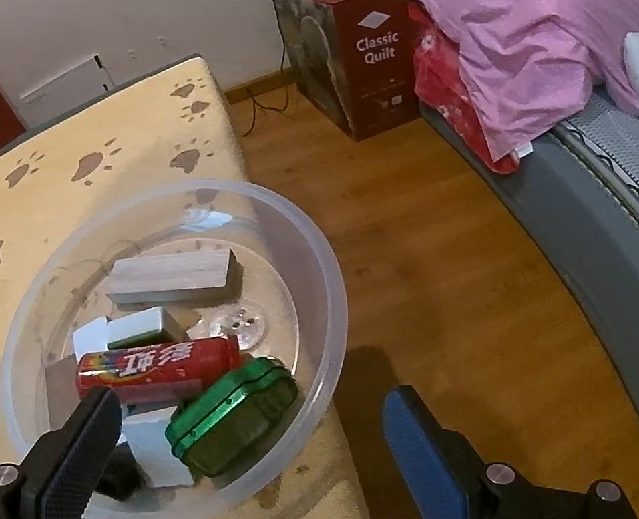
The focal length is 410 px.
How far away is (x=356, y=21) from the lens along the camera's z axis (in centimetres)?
111.3

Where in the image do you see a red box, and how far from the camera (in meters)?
(358, 43), 1.173 meters

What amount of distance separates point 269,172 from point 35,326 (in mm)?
1225

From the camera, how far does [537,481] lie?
27.80 inches

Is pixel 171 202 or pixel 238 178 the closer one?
pixel 171 202

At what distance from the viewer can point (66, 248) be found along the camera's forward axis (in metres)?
0.266

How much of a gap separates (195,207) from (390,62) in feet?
3.910

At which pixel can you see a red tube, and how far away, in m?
[158, 364], 0.192 m

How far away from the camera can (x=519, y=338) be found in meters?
0.914

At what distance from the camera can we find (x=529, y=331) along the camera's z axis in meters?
0.919

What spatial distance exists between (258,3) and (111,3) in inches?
23.35

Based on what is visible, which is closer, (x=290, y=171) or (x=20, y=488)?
(x=20, y=488)

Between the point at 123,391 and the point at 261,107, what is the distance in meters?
1.675

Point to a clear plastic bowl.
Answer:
[322, 270]

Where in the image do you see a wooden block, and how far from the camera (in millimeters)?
(172, 273), 256 millimeters

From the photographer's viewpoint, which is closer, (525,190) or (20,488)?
(20,488)

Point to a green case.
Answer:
(232, 418)

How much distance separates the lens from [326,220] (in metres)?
1.238

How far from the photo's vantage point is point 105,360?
19.0cm

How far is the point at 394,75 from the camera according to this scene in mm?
1299

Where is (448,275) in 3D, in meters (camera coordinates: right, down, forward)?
(0.342, 0.039, 1.054)

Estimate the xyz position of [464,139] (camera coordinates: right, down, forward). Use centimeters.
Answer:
(46.1, -37.2, 120.1)
